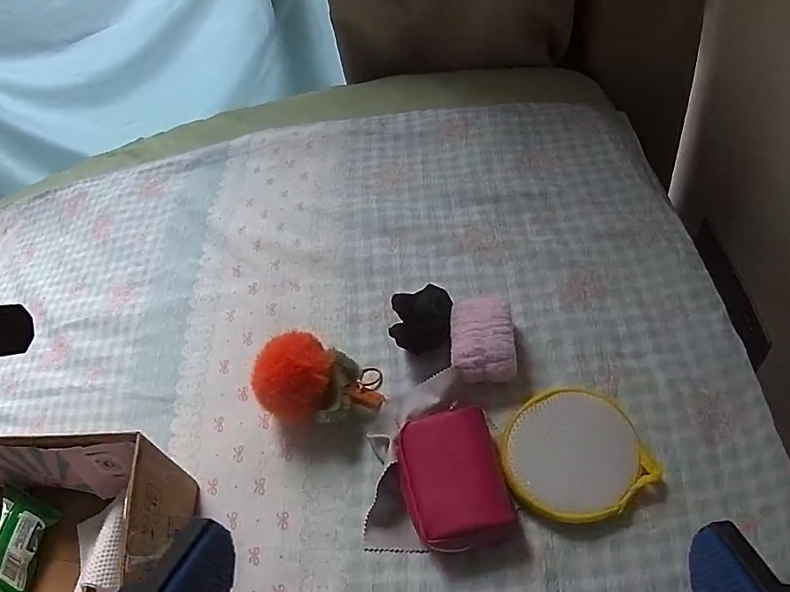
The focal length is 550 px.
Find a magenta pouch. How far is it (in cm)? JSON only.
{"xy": [457, 480], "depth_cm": 37.8}
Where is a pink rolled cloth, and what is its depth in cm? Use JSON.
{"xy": [484, 339], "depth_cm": 43.6}
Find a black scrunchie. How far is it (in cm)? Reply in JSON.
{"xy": [422, 317], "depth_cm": 45.1}
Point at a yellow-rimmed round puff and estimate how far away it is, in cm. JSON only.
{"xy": [577, 454], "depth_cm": 40.2}
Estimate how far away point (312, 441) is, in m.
0.449
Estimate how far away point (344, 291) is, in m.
0.531
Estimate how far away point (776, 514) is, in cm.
36.5
